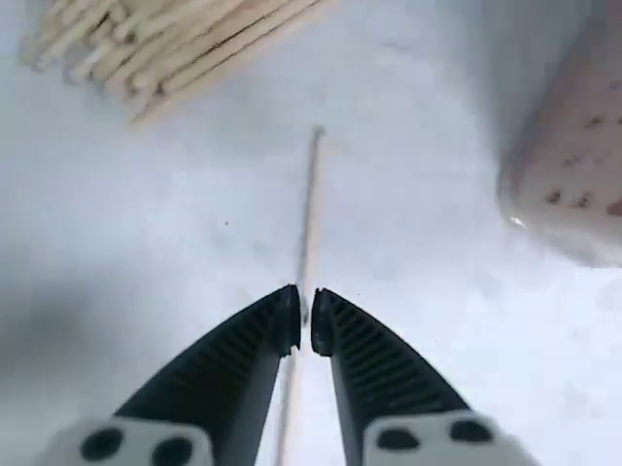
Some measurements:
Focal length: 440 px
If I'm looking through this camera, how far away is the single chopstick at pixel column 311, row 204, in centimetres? Roughly 20.8 centimetres
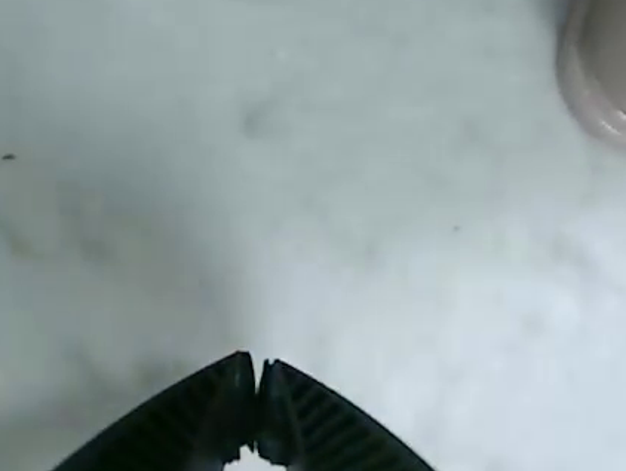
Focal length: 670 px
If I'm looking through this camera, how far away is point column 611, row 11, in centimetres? Roughly 18.0 centimetres
